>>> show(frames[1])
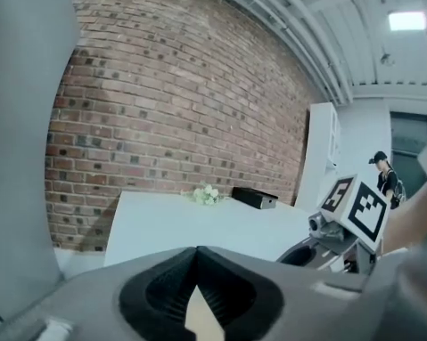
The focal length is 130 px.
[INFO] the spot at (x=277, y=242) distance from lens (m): 0.401
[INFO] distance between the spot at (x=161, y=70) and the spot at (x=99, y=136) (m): 0.472
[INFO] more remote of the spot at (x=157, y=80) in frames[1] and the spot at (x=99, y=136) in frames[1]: spot at (x=157, y=80) in frames[1]
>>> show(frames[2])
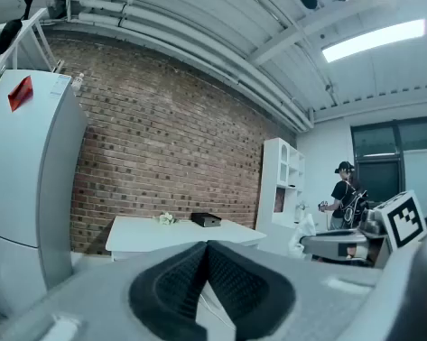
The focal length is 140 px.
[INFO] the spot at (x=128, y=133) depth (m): 1.080
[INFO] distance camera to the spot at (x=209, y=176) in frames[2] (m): 1.526
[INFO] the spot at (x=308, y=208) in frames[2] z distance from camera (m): 2.225
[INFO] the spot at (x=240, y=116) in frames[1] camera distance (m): 0.939
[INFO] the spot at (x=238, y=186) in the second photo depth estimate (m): 1.762
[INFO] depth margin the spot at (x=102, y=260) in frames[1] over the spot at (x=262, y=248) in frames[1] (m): 0.176
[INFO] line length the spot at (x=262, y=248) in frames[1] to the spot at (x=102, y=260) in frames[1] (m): 0.867
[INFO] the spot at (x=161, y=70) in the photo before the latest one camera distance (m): 0.618
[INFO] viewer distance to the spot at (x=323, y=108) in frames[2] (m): 2.258
